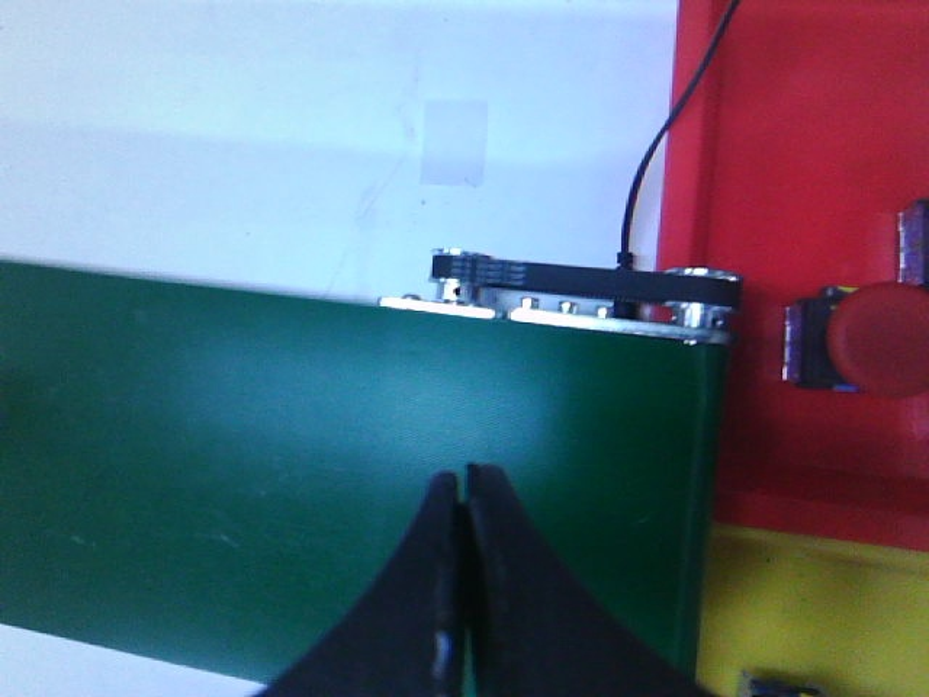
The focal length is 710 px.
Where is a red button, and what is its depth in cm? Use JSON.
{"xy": [878, 327], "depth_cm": 23.3}
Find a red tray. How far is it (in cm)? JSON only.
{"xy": [799, 148], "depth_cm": 31.2}
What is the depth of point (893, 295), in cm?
23.3
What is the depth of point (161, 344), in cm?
28.2
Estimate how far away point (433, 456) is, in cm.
26.4
